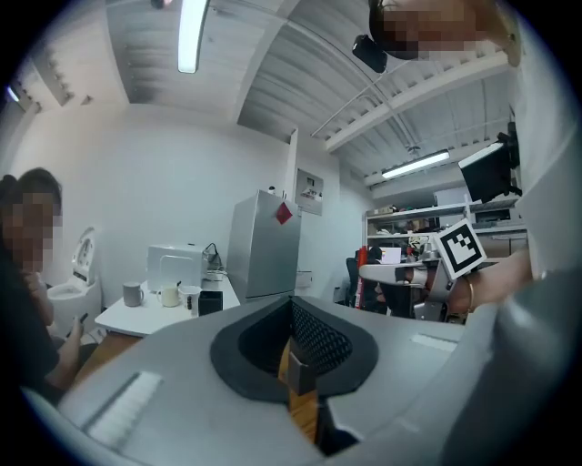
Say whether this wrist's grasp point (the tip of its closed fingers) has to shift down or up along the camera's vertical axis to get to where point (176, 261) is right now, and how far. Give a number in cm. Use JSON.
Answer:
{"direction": "down", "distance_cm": 10.4}

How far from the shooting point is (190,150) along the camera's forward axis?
1310 mm

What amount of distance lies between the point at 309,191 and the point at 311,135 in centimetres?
108.9

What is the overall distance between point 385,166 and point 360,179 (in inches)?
27.15

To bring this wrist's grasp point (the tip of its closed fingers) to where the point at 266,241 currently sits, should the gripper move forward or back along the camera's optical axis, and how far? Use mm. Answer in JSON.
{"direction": "forward", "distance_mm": 979}

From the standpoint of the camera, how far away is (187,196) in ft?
4.294

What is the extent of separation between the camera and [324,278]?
6.480 ft

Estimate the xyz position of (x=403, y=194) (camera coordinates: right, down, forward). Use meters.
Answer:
(2.817, -0.944, 2.839)

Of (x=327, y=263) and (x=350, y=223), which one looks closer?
(x=327, y=263)

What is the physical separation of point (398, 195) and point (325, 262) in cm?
281.9

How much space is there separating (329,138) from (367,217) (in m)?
1.914

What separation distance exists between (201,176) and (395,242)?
12.155ft

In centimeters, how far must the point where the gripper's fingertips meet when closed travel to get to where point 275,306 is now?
2.8

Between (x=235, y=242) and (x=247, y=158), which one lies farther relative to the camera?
(x=247, y=158)

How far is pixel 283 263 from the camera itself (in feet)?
3.904

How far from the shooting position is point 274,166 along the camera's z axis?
1920 mm

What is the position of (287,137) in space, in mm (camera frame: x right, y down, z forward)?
(-63, -1632, 2114)

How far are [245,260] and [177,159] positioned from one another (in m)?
1.466

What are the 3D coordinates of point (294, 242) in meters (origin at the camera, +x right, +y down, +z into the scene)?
(0.026, 0.103, 1.289)

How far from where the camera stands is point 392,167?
2597 mm

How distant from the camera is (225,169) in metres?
1.553

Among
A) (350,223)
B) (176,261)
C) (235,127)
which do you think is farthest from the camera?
(350,223)

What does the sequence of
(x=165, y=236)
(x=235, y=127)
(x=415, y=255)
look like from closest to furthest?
1. (x=415, y=255)
2. (x=165, y=236)
3. (x=235, y=127)

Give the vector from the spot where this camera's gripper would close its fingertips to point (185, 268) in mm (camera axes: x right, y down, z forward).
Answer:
(-567, 140, 502)

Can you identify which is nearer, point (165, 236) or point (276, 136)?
point (165, 236)

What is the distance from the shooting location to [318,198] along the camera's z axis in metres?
2.013

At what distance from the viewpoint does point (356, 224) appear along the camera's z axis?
2825mm
